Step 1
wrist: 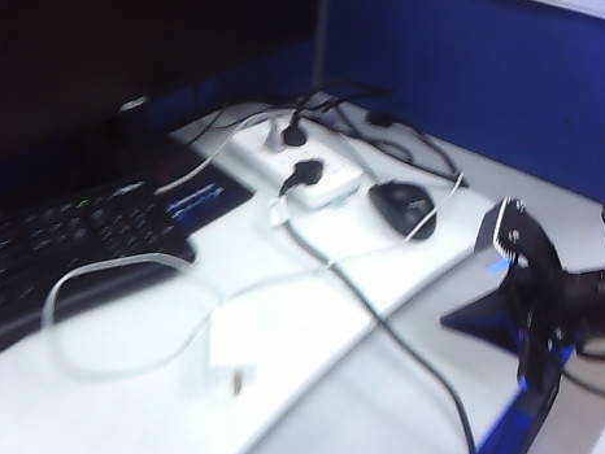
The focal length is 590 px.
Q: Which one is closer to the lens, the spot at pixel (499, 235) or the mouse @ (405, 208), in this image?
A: the spot at pixel (499, 235)
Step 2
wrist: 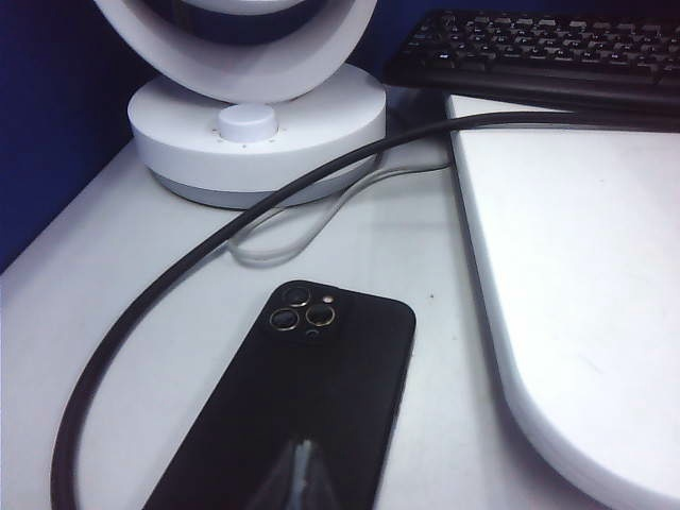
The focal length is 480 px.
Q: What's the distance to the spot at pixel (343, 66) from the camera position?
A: 43.1 cm
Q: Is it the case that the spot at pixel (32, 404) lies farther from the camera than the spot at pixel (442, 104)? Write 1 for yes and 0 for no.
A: 0
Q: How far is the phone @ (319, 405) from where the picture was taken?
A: 20.5 cm
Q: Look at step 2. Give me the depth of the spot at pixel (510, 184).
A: 27.9 cm
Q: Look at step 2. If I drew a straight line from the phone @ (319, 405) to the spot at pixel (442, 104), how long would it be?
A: 30.4 cm
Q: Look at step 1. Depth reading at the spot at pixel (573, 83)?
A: 82.2 cm
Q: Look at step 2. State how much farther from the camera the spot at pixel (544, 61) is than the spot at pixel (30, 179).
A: 7.0 cm
